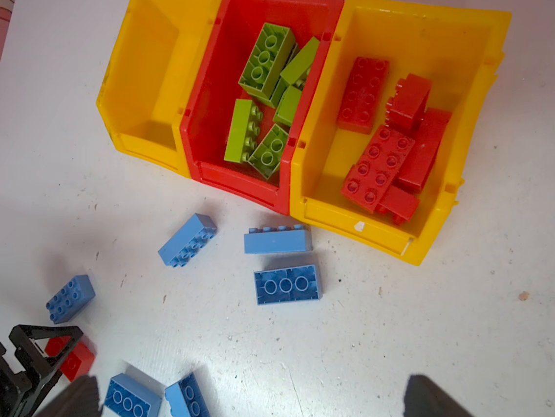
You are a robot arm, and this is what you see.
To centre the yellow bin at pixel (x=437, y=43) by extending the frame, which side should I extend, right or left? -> Right
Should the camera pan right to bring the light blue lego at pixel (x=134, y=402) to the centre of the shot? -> No
